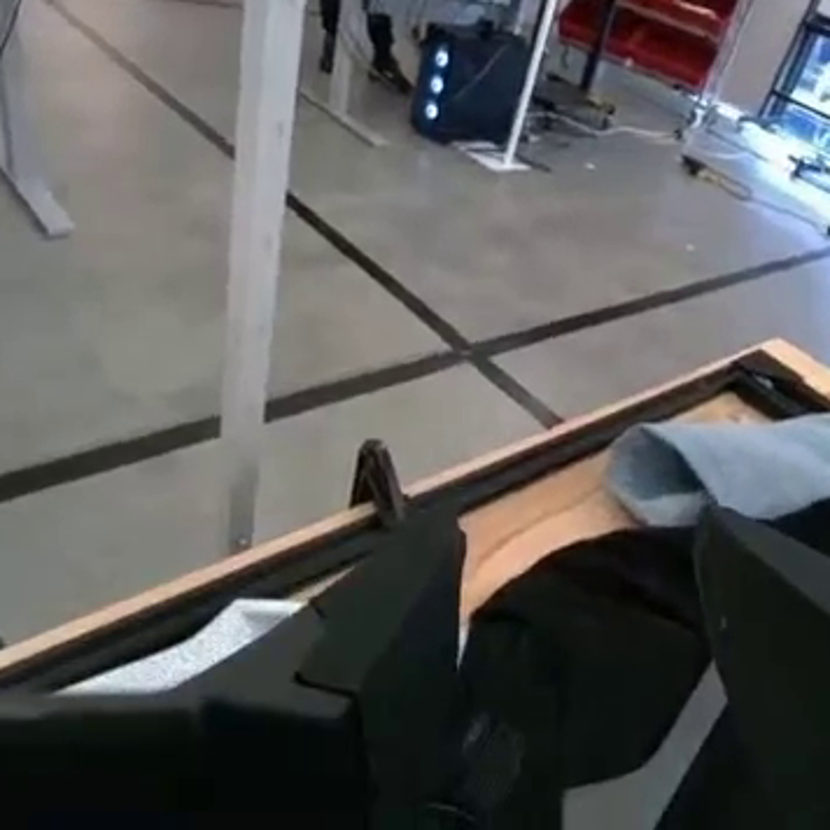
The black garment at <588, 646> lies roughly 39 cm from the fingertips.
